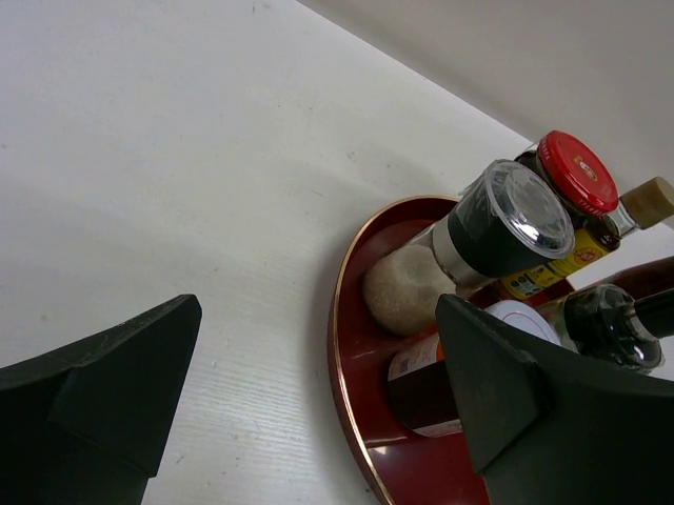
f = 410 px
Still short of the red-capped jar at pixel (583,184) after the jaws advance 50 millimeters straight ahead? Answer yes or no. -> yes
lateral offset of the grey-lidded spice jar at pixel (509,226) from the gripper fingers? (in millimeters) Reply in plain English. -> I need to move sideways to line up with the grey-lidded spice jar at pixel (509,226), and the move is 93 millimeters right.
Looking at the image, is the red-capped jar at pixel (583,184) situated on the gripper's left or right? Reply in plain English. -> From the hand's current position, the red-capped jar at pixel (583,184) is to the right.
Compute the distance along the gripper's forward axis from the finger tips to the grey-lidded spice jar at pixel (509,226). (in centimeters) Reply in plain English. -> To be level with the grey-lidded spice jar at pixel (509,226), the gripper must still advance 5.7 centimeters.
